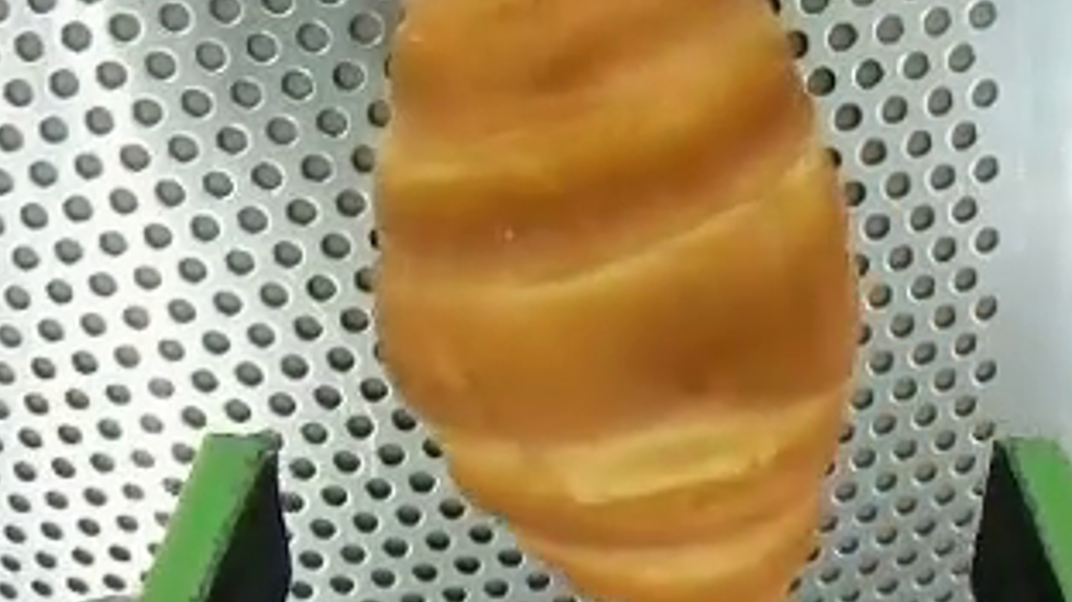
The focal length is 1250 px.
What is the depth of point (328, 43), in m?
0.19
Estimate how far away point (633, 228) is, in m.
0.15
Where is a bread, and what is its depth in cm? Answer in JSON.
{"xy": [613, 249], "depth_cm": 15.4}
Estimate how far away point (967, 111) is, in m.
0.20
